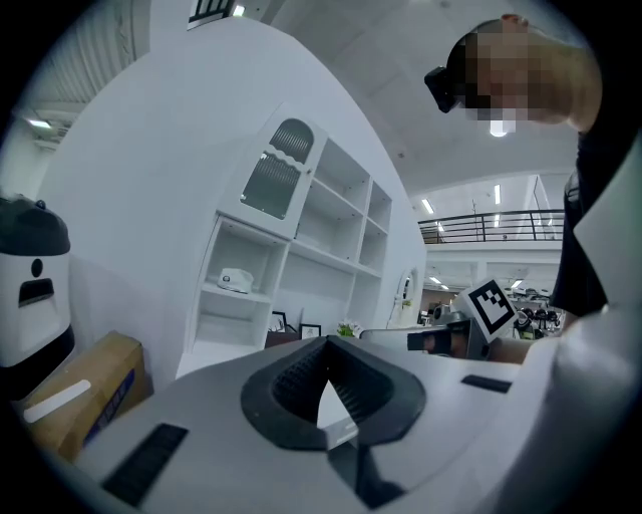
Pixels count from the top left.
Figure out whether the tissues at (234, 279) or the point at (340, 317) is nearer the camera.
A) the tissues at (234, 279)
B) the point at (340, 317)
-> A
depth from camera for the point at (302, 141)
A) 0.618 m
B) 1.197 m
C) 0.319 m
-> A
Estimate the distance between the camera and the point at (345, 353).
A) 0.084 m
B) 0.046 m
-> A
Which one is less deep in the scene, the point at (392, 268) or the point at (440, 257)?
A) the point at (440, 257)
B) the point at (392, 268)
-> B
